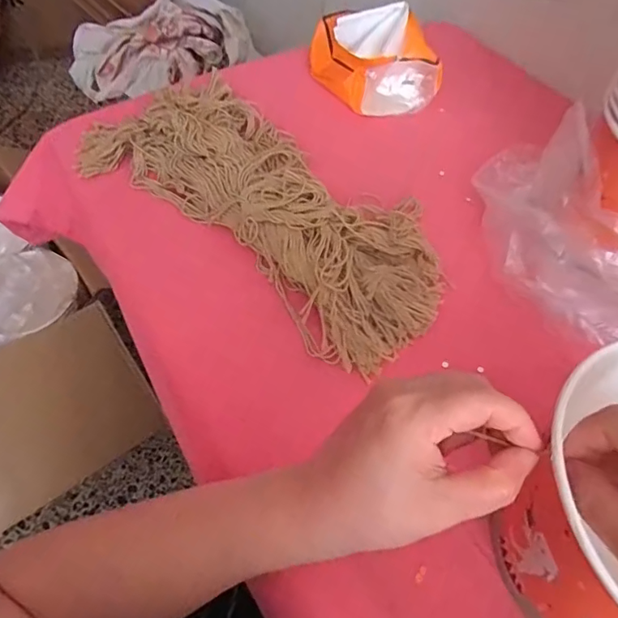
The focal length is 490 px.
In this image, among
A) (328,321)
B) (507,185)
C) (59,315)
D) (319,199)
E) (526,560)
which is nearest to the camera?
(526,560)

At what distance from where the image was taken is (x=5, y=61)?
6.415 ft

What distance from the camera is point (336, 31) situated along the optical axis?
59.0 cm

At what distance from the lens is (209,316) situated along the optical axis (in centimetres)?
44.5

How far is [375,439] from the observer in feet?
0.719

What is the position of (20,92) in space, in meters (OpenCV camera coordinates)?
(-1.147, -0.863, 1.952)

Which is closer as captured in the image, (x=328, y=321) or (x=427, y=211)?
(x=328, y=321)

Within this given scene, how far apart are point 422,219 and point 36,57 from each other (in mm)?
2176

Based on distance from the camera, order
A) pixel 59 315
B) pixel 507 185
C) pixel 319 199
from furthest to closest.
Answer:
pixel 59 315
pixel 507 185
pixel 319 199

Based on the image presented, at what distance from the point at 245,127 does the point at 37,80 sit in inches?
76.51

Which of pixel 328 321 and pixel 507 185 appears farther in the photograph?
pixel 507 185

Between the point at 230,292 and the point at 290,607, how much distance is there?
254 mm

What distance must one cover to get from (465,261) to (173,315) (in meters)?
0.269

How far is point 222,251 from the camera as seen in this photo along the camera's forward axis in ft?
1.479

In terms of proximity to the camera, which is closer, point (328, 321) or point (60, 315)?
point (328, 321)

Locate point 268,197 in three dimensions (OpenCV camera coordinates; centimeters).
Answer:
(-3.6, -9.9, 43.5)

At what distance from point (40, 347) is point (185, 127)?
1.614 ft

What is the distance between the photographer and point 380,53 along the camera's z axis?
576 millimetres

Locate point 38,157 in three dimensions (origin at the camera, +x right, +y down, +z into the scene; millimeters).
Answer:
(-296, -166, 537)

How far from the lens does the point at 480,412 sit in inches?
8.55

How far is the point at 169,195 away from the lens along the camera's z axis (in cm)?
48.3

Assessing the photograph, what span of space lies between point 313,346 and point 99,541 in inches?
7.70

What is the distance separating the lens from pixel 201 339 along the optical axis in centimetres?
44.3
